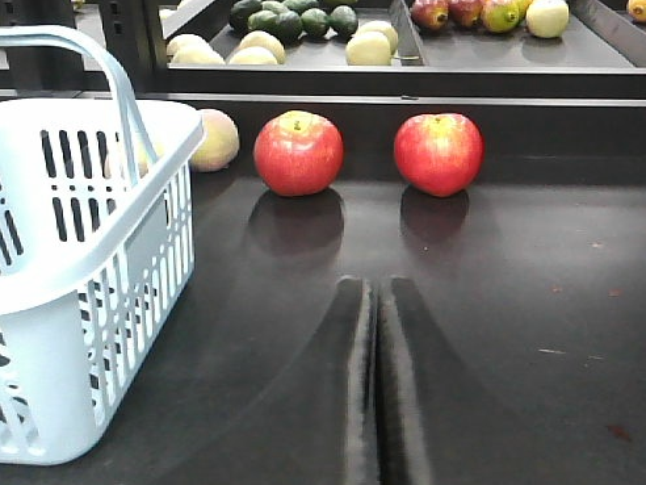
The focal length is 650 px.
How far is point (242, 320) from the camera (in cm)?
53.6
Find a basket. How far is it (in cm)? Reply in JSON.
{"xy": [37, 189], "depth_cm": 58.5}
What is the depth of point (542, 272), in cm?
59.7
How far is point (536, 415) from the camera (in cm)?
44.4
